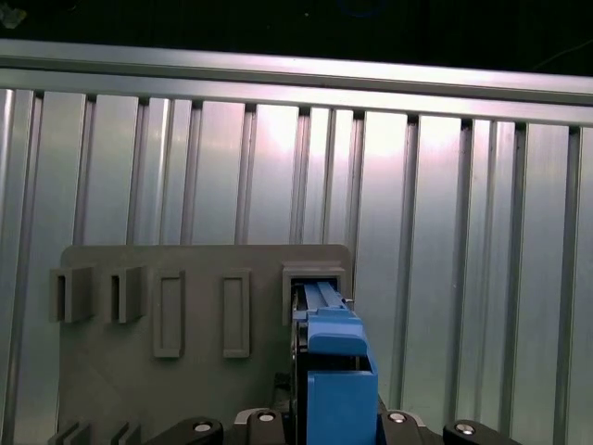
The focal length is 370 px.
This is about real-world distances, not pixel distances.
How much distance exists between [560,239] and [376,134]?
154 mm

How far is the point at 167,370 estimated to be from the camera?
0.255 m

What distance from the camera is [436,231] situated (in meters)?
0.265

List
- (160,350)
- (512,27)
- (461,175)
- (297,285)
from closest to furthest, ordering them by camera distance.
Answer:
(297,285) → (160,350) → (461,175) → (512,27)

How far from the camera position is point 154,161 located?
10.49 inches

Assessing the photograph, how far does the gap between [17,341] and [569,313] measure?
402 millimetres

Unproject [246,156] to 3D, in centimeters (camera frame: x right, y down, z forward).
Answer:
(-3.7, -5.2, 26.9)

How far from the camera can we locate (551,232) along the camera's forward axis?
265 millimetres

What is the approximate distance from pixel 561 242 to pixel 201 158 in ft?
0.885

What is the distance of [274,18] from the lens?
1.116m

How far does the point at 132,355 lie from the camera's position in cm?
25.5

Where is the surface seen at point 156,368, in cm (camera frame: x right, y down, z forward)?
(-9.9, 9.9, 25.5)

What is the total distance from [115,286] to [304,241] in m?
0.130

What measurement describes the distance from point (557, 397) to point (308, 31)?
44.18 inches

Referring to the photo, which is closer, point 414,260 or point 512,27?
point 414,260

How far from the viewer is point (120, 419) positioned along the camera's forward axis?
0.255 meters

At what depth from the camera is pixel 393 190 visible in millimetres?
266

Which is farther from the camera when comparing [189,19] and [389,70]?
[189,19]

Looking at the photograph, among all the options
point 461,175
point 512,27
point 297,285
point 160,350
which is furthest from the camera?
point 512,27

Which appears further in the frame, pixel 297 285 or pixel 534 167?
pixel 534 167

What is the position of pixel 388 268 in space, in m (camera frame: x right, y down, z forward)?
(0.066, 0.030, 0.264)

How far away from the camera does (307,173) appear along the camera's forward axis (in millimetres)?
266

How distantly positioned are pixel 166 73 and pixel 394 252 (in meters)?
0.213
